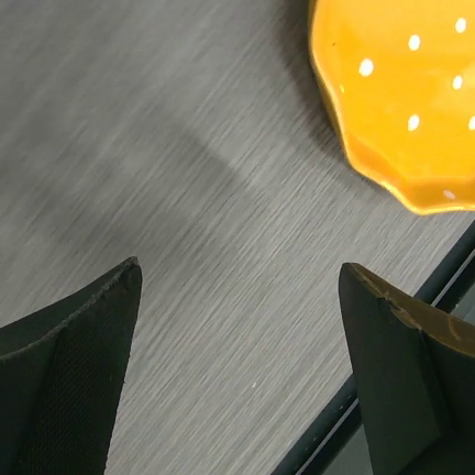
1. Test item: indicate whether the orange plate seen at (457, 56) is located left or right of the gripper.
right
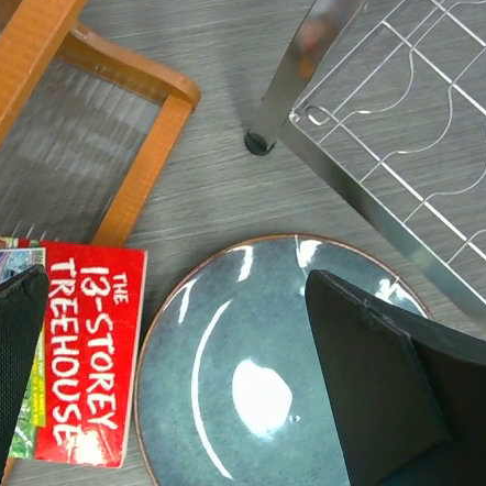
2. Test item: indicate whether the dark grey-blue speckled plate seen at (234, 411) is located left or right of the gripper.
right
